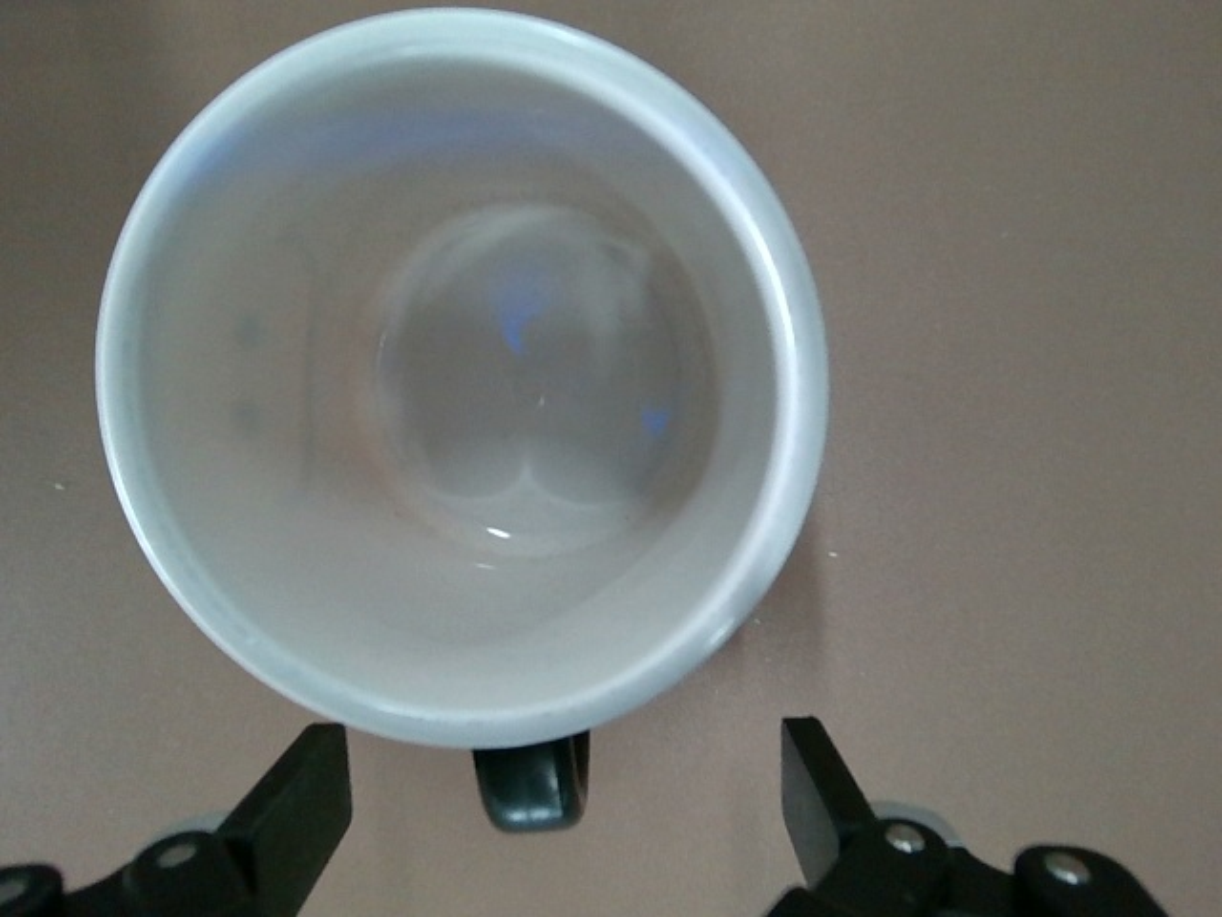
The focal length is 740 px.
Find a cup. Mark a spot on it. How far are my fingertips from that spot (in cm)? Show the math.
Where the fingertips would meet: pixel (566, 730), depth ≈ 16.4 cm
Cup: pixel (464, 362), depth ≈ 17.8 cm
Ahead = object depth - fingertip depth = 17.8 - 16.4 = 1.4 cm
Right of the fingertips ≈ -2.5 cm
Down from the fingertips ≈ -8.4 cm
Total distance = sqrt(ahead^2 + right^2 + down^2) = sqrt(1.4^2 + (-2.5)^2 + (-8.4)^2) = 8.9 cm
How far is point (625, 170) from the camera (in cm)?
12.3
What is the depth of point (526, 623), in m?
0.129
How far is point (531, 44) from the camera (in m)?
0.095
